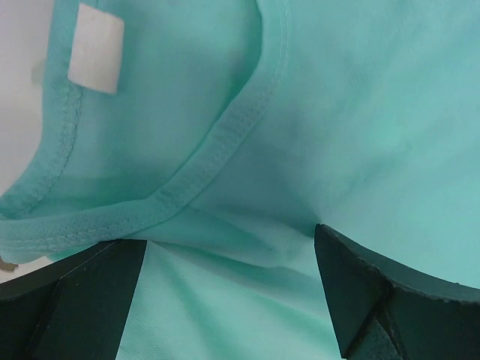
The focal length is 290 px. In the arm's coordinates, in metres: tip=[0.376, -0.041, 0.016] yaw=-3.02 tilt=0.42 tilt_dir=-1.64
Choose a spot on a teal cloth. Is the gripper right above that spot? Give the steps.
Teal cloth: pixel (262, 120)
Spot straight below the gripper: (228, 230)
Gap right in the picture: about 0.016 m
Gap up in the picture: about 0.054 m
Picture right, in the arm's axes = (cos(yaw), sin(yaw)) = (cos(-3.02), sin(-3.02)) = (-0.993, -0.121)
Picture up, in the arm's axes = (-sin(yaw), cos(yaw)) = (0.121, -0.993)
Move = gap right * picture right + gap up * picture up = 0.016 * (-0.993, -0.121) + 0.054 * (0.121, -0.993) = (-0.009, -0.056) m
Goal = tip + move = (0.376, -0.041) + (-0.009, -0.056) = (0.367, -0.097) m
Distance to move = sqrt((-0.009)^2 + (-0.056)^2) = 0.057 m
Lined up (within 0.02 m)? 0.057 >= 0.02, so no
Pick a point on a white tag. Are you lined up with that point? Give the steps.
White tag: pixel (95, 61)
Spot straight below the gripper: (228, 230)
Gap right in the picture: about -0.051 m
Gap up in the picture: about 0.079 m
Picture right, in the arm's axes = (cos(yaw), sin(yaw)) = (cos(-3.02), sin(-3.02)) = (-0.993, -0.121)
Picture up, in the arm's axes = (-sin(yaw), cos(yaw)) = (0.121, -0.993)
Move = gap right * picture right + gap up * picture up = -0.051 * (-0.993, -0.121) + 0.079 * (0.121, -0.993) = (0.060, -0.072) m
Goal = tip + move = (0.376, -0.041) + (0.060, -0.072) = (0.436, -0.113) m
Distance to move = sqrt(0.060^2 + (-0.072)^2) = 0.094 m
Lined up (within 0.02 m)? 0.094 >= 0.02, so no
